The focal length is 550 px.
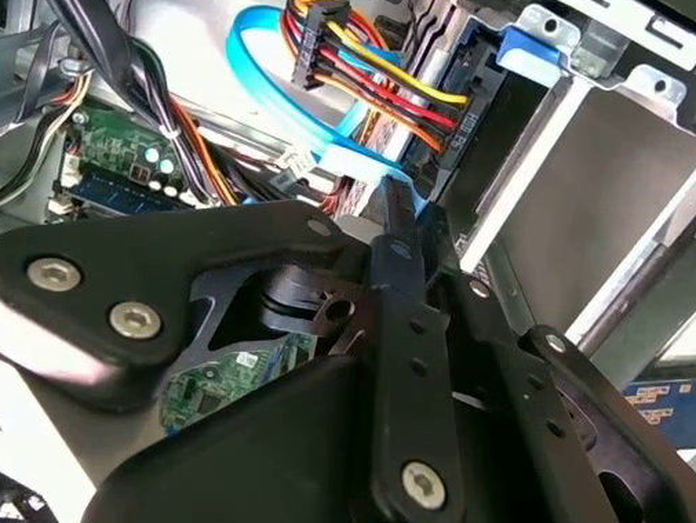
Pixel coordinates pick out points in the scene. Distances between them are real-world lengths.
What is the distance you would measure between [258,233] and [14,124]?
0.20 meters

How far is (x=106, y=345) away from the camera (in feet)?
0.22

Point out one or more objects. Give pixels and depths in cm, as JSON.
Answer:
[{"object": "disk", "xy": [467, 134], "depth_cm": 15.2}]

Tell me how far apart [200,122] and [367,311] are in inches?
10.01

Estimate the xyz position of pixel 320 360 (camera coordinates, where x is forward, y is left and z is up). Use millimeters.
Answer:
(88, 4, -16)

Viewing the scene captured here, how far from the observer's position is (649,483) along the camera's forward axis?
0.09 meters

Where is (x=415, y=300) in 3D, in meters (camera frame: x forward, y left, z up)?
(0.101, -0.012, -0.007)

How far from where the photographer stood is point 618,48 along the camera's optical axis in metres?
0.14

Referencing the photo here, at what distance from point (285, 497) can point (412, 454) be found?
0.052ft

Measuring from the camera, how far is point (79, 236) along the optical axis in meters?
0.08

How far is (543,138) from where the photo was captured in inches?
6.28

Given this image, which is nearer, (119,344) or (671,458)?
(119,344)

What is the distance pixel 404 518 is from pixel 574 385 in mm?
62

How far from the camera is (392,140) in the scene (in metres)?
0.17

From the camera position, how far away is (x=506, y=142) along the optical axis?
0.16 m

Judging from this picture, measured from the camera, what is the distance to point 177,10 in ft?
0.95

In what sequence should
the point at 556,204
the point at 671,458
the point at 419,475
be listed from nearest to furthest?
the point at 419,475, the point at 671,458, the point at 556,204

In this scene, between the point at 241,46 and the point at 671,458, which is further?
the point at 241,46
